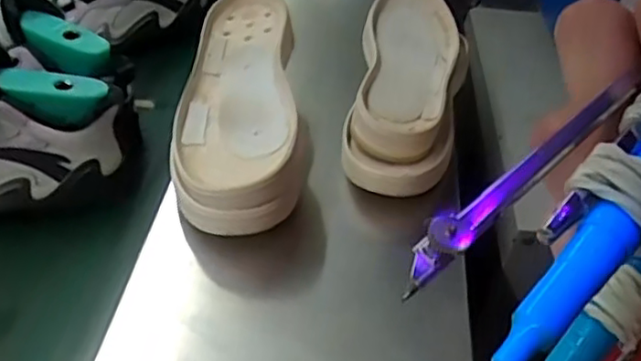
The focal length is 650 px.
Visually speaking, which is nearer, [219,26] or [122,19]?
[219,26]

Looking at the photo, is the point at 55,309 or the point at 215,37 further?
the point at 215,37

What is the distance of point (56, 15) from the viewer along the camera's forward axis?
0.548 meters

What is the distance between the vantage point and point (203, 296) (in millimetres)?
442

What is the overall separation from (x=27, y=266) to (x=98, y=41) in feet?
0.591

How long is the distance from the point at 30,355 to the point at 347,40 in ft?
4.132

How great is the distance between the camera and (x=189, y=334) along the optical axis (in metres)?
0.420

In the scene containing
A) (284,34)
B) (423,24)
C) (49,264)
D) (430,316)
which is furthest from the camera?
(423,24)

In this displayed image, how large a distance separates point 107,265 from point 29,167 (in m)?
0.095

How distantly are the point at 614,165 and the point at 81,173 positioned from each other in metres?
0.467

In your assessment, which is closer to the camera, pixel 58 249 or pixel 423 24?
pixel 58 249

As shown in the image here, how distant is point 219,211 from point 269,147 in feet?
0.211

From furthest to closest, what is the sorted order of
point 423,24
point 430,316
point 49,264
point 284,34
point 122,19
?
point 122,19
point 423,24
point 284,34
point 49,264
point 430,316

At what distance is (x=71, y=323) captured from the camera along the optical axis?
456 millimetres

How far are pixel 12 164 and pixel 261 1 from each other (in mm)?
250

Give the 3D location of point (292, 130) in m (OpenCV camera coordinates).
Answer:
(-0.020, -0.038, 0.487)

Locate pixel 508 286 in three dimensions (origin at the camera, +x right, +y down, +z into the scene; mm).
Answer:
(179, 101, 599)

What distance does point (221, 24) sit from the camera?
602 millimetres

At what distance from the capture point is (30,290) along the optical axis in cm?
47.3

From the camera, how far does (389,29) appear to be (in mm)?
602

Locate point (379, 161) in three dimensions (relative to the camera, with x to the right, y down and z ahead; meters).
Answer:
(0.049, -0.015, 0.517)

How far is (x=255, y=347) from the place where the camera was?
414 mm

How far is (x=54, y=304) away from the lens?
464 mm
